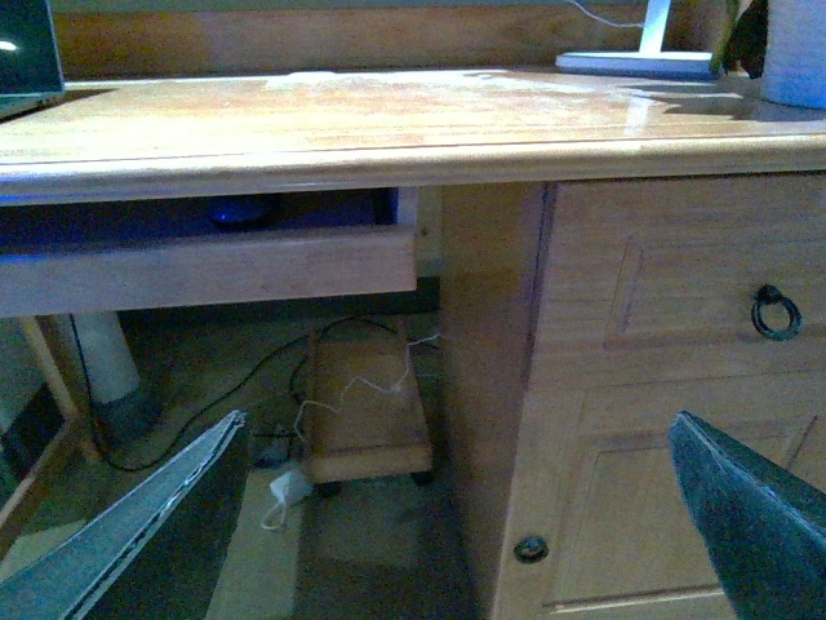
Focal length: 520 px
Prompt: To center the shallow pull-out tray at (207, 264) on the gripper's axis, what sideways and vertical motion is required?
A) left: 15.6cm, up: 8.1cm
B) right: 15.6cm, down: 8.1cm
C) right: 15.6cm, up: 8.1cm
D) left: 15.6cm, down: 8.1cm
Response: D

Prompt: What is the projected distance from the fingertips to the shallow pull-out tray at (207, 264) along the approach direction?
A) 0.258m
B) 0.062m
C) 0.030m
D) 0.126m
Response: A

